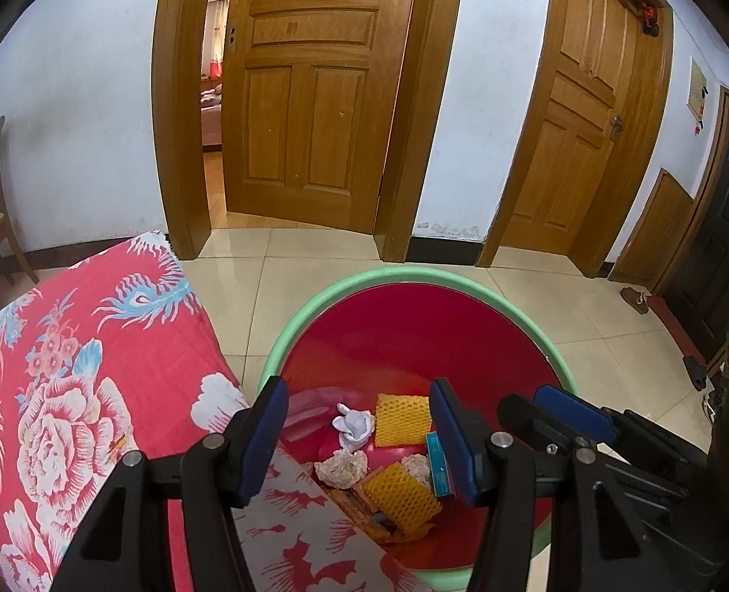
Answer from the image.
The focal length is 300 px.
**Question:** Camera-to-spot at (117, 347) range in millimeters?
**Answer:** 148 mm

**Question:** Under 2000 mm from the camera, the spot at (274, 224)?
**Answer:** yes

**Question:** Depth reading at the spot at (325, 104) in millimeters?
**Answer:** 1040 mm

